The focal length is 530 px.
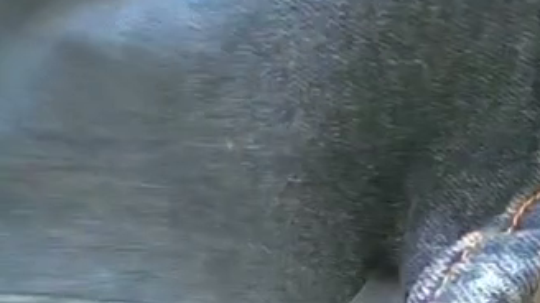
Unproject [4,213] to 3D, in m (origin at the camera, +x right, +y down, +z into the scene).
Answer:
(-0.070, 0.017, 0.154)

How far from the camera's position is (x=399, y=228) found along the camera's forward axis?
11.1cm

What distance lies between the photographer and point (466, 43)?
10.5cm

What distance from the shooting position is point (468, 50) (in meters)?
0.105

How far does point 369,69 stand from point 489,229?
0.152 ft

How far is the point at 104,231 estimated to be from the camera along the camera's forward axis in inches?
5.65

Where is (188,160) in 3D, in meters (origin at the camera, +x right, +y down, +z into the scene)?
(-0.020, 0.003, 0.138)

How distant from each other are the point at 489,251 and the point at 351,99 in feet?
0.163

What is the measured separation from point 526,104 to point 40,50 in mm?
130

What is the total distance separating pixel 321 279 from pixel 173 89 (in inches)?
2.41

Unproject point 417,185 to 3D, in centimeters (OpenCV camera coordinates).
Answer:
(3.1, 0.7, 10.9)

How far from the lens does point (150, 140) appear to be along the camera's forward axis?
14.3 cm

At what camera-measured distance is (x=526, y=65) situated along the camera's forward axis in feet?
0.316

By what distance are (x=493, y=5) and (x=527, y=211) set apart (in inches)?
1.66

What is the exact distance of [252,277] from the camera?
0.419 feet

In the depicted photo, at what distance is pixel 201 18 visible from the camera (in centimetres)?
14.0

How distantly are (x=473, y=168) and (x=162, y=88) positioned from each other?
82mm

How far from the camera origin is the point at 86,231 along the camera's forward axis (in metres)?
0.145
